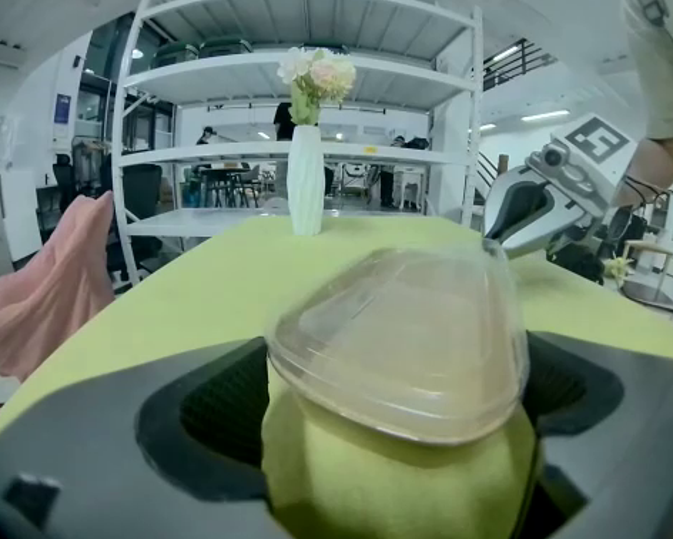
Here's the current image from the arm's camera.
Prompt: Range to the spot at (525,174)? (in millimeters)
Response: approx. 155 mm

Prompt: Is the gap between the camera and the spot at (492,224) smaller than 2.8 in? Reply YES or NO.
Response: NO

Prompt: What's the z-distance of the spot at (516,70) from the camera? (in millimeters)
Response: approx. 2199 mm

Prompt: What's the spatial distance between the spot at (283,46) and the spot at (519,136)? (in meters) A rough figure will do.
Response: approx. 5.56 m

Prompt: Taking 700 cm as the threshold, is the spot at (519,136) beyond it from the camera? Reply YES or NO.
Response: NO

